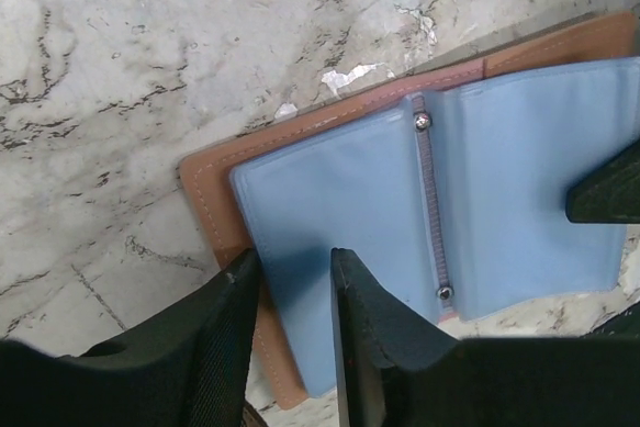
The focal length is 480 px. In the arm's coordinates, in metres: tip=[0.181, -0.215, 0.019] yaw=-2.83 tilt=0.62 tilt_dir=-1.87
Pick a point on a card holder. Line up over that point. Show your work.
Card holder: at (521, 130)
Where the gripper would land: (293, 255)
Gap right in the picture ~ 0.074 m
Gap up in the picture ~ 0.037 m
Picture right, in the arm's axes = (cos(yaw), sin(yaw)) = (cos(-2.83), sin(-2.83)) = (-0.952, -0.307)
Picture up, in the arm's axes = (-sin(yaw), cos(yaw)) = (0.307, -0.952)
Move = gap right * picture right + gap up * picture up = 0.074 * (-0.952, -0.307) + 0.037 * (0.307, -0.952) = (-0.059, -0.058) m
New position = tip + move = (0.181, -0.215) + (-0.059, -0.058) = (0.122, -0.273) m
Length of the move = sqrt((-0.059)**2 + (-0.058)**2) = 0.083 m
Already lined up (within 0.02 m)? 0.083 >= 0.02, so no
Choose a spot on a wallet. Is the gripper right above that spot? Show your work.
Wallet: at (596, 38)
Where the gripper would land: (293, 255)
Gap right in the picture ~ 0.114 m
Gap up in the picture ~ 0.064 m
Picture right, in the arm's axes = (cos(yaw), sin(yaw)) = (cos(-2.83), sin(-2.83)) = (-0.952, -0.307)
Picture up, in the arm's axes = (-sin(yaw), cos(yaw)) = (0.307, -0.952)
Move = gap right * picture right + gap up * picture up = 0.114 * (-0.952, -0.307) + 0.064 * (0.307, -0.952) = (-0.089, -0.096) m
New position = tip + move = (0.181, -0.215) + (-0.089, -0.096) = (0.092, -0.311) m
Length of the move = sqrt((-0.089)**2 + (-0.096)**2) = 0.131 m
Lined up (within 0.02 m)? 0.131 >= 0.02, so no
